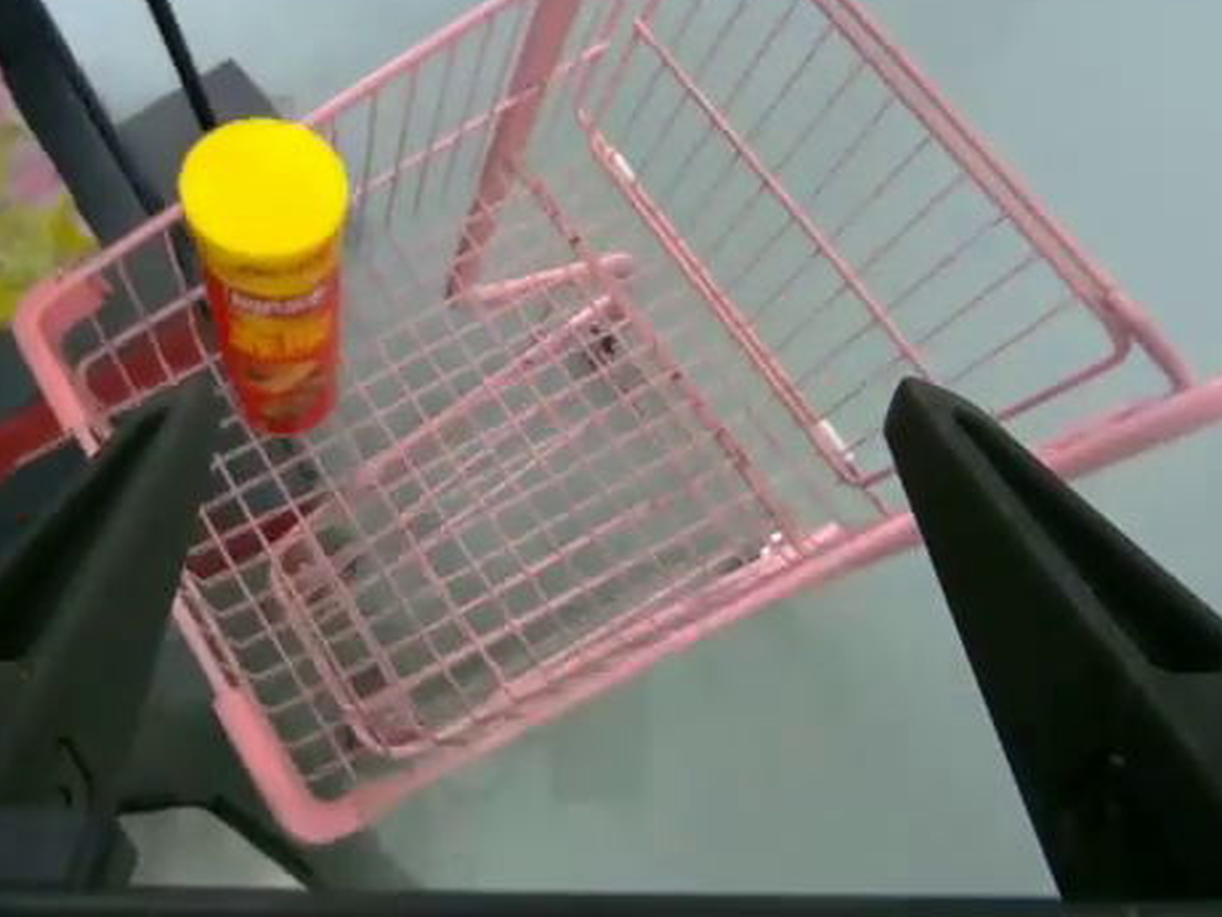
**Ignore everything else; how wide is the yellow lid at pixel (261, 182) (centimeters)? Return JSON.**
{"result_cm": 6.8}

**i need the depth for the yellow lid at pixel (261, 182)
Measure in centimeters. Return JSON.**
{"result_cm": 36.5}

